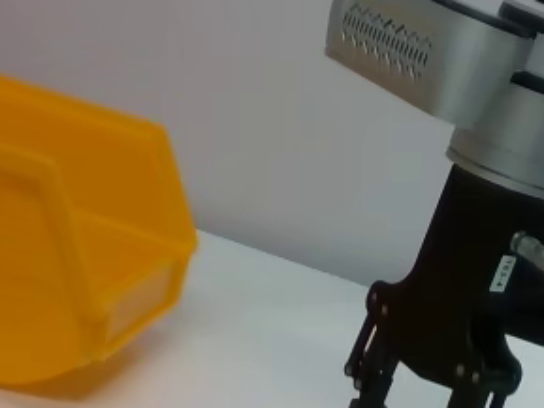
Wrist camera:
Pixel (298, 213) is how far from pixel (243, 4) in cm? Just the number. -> 16.5
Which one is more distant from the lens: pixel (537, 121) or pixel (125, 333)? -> pixel (125, 333)
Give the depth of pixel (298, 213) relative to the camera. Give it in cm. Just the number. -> 90.5
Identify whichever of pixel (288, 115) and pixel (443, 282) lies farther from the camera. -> pixel (288, 115)
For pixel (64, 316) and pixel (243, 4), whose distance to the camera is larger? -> pixel (243, 4)
